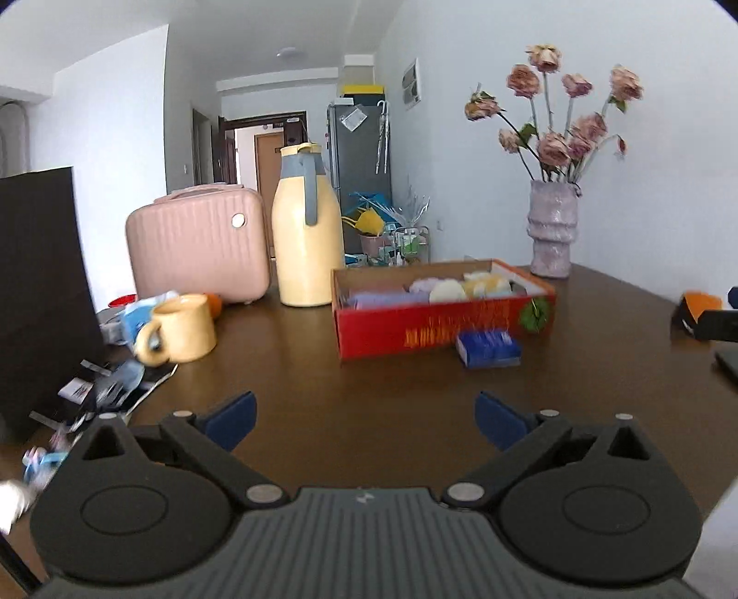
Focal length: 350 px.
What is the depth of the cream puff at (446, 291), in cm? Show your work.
Real size: about 5.5 cm
Edges: (430, 292), (463, 290)
Size in pixels = sqrt((463 - 430)^2 + (292 - 290)^2) = 33 px
Depth = focal length * real size / size in pixels = 350 * 5.5 / 33 = 58.3 cm
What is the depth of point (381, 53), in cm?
272.5
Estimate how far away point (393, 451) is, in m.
0.286
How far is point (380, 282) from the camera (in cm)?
64.5
